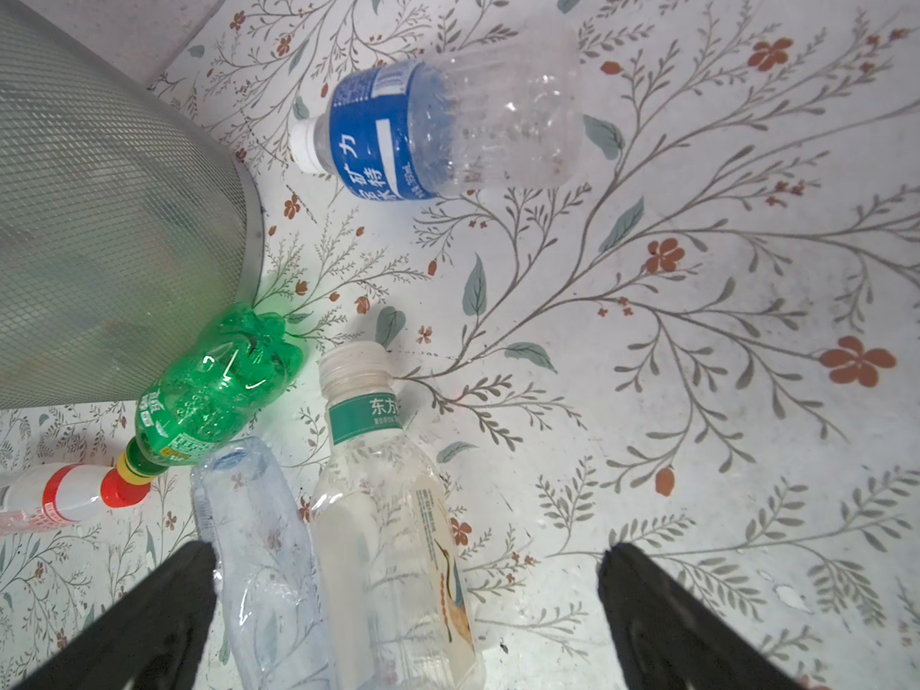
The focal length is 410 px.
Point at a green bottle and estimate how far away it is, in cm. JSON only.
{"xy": [223, 381], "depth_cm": 25.0}
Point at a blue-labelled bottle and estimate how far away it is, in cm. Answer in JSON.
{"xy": [449, 124], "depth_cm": 18.6}
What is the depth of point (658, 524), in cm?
17.8
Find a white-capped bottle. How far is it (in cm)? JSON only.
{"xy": [385, 542], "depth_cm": 18.2}
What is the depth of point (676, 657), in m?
0.07
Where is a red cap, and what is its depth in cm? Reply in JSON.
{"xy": [123, 494], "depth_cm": 33.0}
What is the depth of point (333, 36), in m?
0.31
